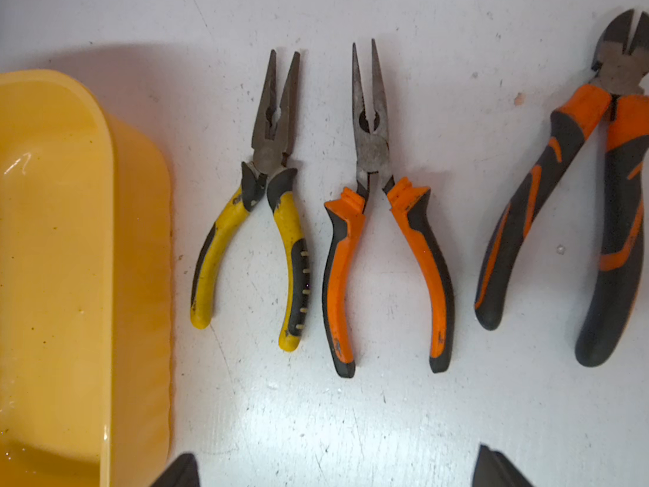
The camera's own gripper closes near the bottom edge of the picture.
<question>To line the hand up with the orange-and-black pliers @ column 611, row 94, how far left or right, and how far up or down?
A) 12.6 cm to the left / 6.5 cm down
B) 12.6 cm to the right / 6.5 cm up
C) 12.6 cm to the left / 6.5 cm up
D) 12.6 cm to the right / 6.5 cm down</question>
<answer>B</answer>
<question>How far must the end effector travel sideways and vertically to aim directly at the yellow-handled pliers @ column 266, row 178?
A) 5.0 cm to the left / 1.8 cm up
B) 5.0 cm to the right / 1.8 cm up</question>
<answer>A</answer>
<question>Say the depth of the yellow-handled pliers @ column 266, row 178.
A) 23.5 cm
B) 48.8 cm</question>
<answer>A</answer>
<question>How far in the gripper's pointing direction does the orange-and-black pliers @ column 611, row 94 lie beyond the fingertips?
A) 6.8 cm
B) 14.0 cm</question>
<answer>B</answer>
